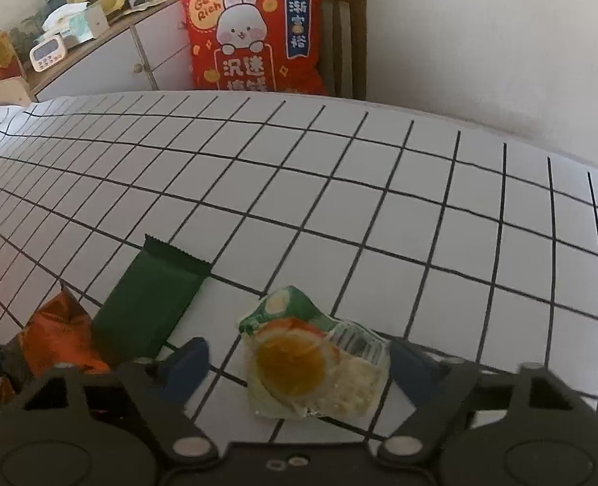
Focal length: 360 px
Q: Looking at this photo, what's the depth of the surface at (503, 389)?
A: 7.0 centimetres.
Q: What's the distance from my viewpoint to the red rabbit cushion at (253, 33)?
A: 72.5 centimetres.
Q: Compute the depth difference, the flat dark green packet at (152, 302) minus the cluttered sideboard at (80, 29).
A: -37.0 centimetres.
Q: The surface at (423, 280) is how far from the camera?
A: 18.0 centimetres.
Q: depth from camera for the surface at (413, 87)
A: 84.2 centimetres.
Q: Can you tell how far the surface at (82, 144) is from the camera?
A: 33.1 centimetres.
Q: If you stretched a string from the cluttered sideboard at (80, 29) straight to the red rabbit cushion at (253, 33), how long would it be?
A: 39.6 centimetres.
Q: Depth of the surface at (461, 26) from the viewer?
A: 66.2 centimetres.
